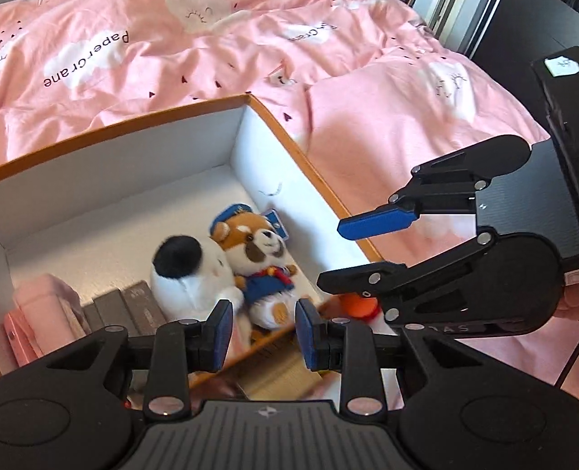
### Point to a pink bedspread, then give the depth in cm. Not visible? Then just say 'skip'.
(130, 51), 46cm

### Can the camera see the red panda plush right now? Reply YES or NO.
YES

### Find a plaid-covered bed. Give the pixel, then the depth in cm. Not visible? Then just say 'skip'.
skip

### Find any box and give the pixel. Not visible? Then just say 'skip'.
(107, 133)

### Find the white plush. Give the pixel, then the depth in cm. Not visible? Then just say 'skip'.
(189, 273), 24cm

